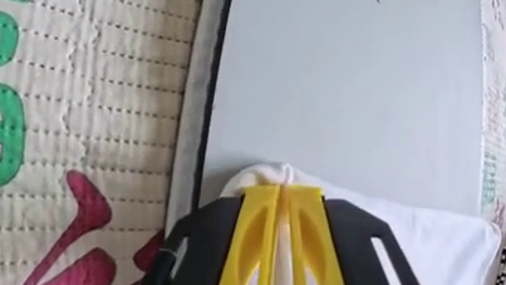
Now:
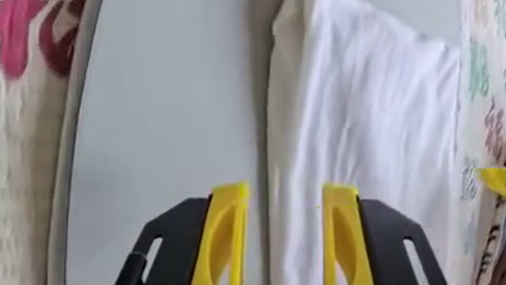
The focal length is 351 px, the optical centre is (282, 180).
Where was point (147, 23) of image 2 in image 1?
out of view
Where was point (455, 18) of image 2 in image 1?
[477, 150]
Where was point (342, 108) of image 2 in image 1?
out of view
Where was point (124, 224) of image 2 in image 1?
out of view
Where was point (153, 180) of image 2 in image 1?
out of view
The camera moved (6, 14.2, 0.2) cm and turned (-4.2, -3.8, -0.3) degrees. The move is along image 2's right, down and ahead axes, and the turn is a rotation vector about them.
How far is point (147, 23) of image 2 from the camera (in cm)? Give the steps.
Same point in image 1: out of view, so can't triangulate
Depth ~ 16.7 cm
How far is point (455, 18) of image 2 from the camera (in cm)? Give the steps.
Same point in image 1: (477, 150)
Lens distortion: too large to triangulate
Depth ~ 39.7 cm
